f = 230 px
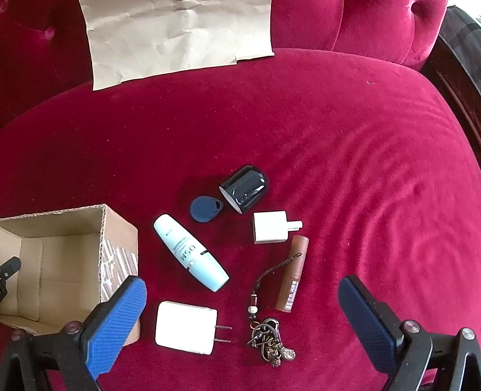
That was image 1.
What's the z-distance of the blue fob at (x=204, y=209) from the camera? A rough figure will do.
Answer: approx. 0.23 meters
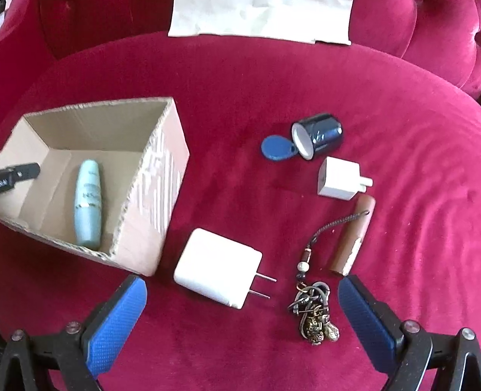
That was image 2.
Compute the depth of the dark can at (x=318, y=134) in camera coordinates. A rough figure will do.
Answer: approx. 0.18 meters
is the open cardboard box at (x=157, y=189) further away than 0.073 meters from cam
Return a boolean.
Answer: true
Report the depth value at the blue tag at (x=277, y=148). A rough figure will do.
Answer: approx. 0.21 meters
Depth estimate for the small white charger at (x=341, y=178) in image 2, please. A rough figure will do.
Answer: approx. 0.17 meters
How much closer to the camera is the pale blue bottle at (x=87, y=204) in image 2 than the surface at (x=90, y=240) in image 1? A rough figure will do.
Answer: 0.05 meters
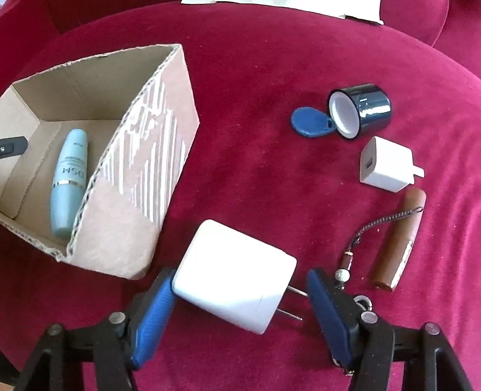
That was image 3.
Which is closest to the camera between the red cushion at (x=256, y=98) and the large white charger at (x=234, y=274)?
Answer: the large white charger
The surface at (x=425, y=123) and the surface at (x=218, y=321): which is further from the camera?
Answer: the surface at (x=425, y=123)
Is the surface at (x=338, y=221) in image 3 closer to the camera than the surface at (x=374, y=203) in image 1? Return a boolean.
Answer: true
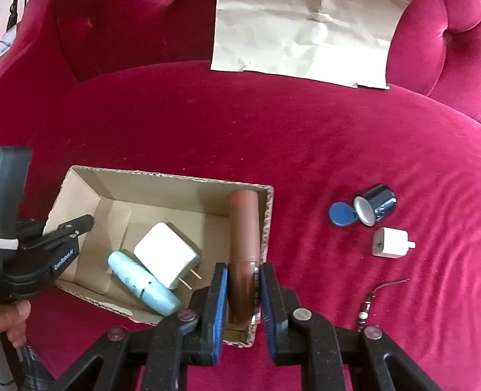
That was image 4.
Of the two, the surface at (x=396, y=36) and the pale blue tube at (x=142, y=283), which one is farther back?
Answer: the surface at (x=396, y=36)
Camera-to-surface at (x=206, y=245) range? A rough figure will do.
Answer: approx. 0.22 meters
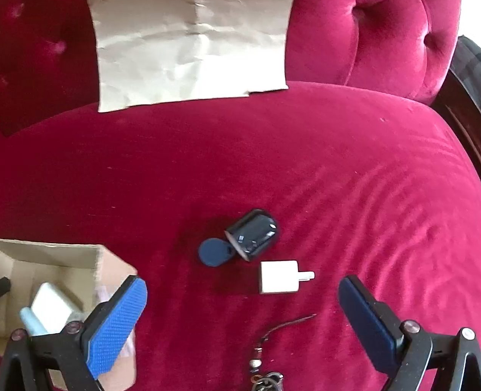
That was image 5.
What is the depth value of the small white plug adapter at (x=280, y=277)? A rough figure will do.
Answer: approx. 0.18 meters
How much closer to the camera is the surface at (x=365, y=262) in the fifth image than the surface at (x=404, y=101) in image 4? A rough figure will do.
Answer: 0.10 meters
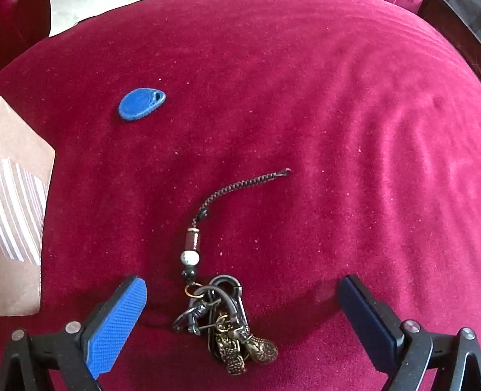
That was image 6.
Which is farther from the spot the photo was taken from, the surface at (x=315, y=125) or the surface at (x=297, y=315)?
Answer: the surface at (x=315, y=125)
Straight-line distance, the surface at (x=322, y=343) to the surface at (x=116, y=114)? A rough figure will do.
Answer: approx. 0.19 meters
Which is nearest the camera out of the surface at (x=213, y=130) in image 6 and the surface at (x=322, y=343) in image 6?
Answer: the surface at (x=322, y=343) in image 6
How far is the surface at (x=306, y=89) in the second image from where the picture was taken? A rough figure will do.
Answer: approx. 0.25 meters
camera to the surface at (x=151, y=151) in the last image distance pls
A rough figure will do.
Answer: approx. 0.13 meters
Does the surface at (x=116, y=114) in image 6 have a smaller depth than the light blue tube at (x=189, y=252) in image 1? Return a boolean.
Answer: true
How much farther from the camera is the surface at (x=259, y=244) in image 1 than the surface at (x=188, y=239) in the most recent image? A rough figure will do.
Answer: 0.11 meters
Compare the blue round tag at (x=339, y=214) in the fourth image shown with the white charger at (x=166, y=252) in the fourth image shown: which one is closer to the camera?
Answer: the white charger
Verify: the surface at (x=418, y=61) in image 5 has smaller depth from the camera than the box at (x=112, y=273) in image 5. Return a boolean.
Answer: false
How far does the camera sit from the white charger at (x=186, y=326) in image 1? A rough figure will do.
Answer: approx. 0.17 meters
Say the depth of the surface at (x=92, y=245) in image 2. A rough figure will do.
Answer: approx. 0.16 meters
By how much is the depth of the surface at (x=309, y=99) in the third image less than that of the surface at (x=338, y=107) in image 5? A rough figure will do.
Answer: 0.15 meters
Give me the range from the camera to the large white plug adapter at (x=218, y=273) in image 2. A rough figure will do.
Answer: approx. 0.15 meters
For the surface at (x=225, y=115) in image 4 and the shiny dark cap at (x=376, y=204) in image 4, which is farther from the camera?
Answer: the surface at (x=225, y=115) in image 4
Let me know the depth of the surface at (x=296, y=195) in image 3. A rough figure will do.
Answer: approx. 0.14 meters
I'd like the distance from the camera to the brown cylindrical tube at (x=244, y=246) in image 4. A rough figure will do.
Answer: approx. 0.11 meters
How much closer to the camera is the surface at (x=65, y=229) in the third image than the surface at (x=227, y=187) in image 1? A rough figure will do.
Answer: 0.09 meters
